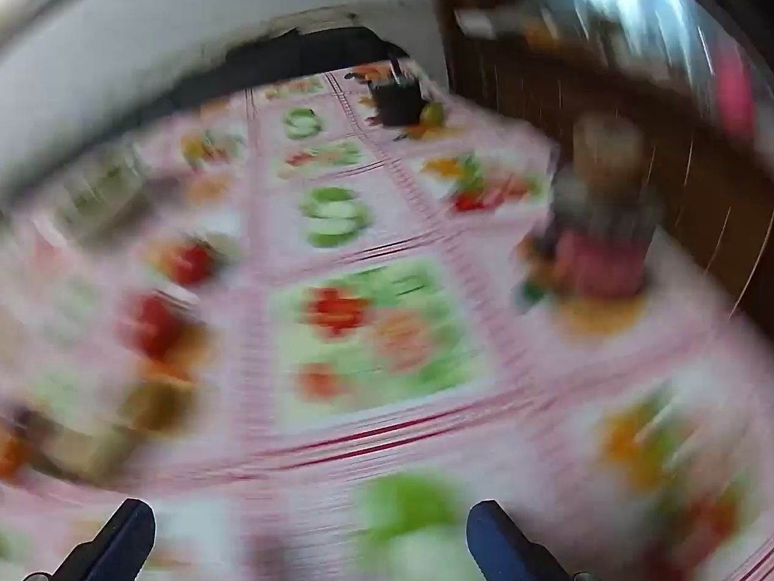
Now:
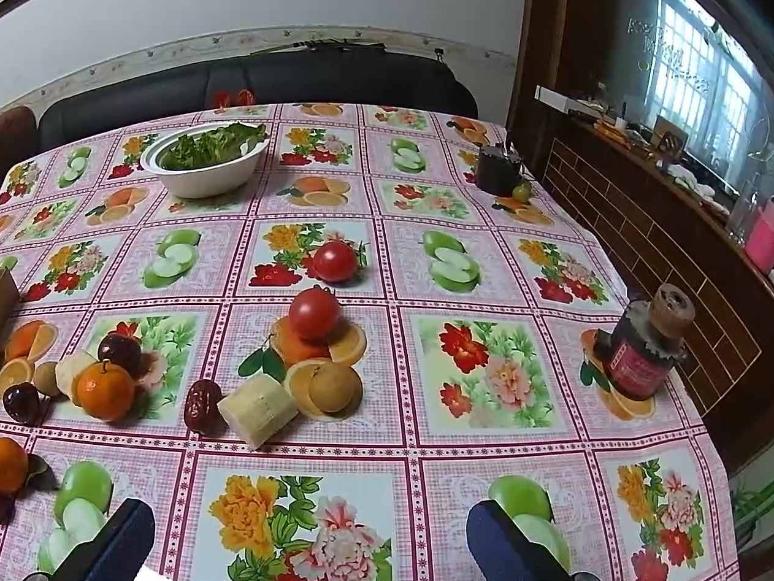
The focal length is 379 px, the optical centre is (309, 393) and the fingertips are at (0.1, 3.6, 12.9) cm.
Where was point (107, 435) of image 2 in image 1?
[9, 495]
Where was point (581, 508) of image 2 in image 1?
[527, 499]
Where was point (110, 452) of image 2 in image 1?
[10, 509]
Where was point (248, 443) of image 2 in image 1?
[92, 481]
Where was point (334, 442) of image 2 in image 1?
[172, 466]
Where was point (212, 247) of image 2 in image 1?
[103, 288]
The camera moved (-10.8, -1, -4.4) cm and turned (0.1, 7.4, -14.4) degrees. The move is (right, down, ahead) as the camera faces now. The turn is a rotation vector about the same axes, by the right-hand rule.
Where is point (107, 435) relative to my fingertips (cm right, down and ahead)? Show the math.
Same point in image 1: (9, 495)
Lens distortion: too large to triangulate
Depth ~ 20.9 cm
Right of the camera ~ -12.5 cm
Down from the camera ~ 2.6 cm
Offset = (right, down, depth) - fingertips = (-12.5, 2.6, 20.9) - (0.1, 3.6, 12.9) = (-12.6, -1.0, 8.0) cm
If I closed now, would that point be between the fingertips? no
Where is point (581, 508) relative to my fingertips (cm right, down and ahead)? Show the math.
Same point in image 1: (527, 499)
Lens distortion: too large to triangulate
Depth ~ 17.1 cm
Right of the camera ~ 15.9 cm
Down from the camera ~ 6.7 cm
Offset = (right, down, depth) - fingertips = (15.9, 6.7, 17.1) - (0.1, 3.6, 12.9) = (15.8, 3.1, 4.2) cm
If I closed now, would that point be between the fingertips? no
